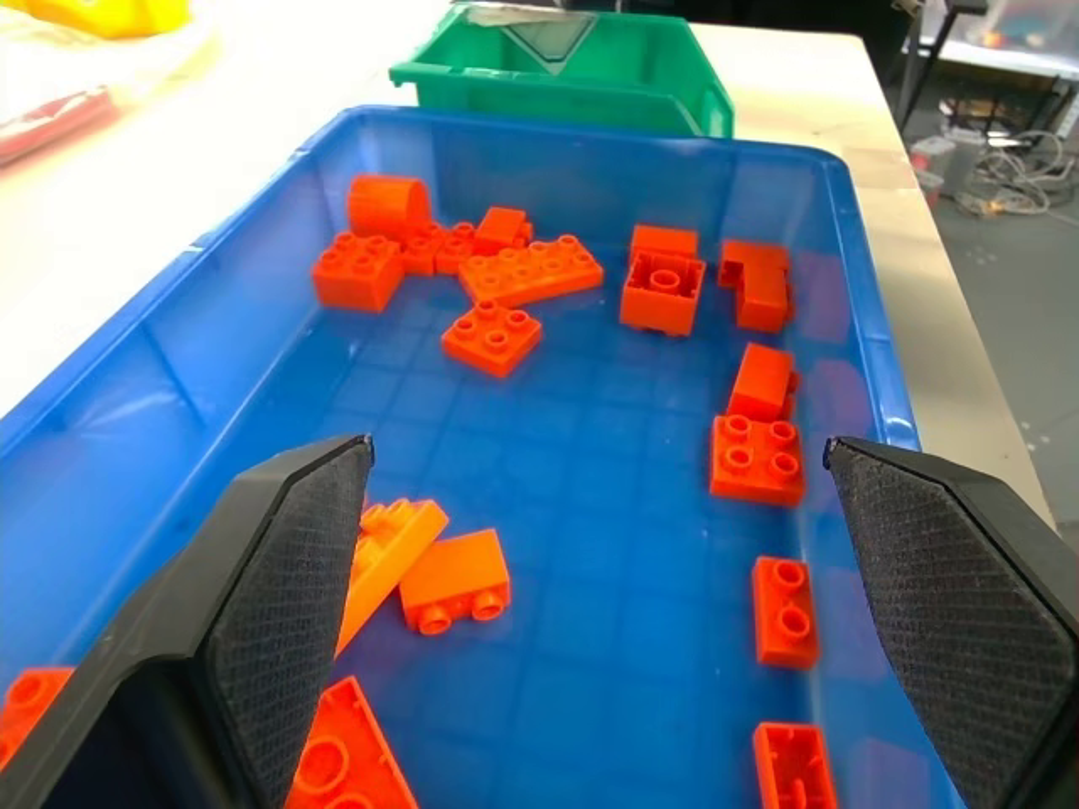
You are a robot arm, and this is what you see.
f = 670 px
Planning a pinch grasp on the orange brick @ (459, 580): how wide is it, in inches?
About 1 inch across.
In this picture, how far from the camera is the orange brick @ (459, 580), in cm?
The depth is 18 centimeters.
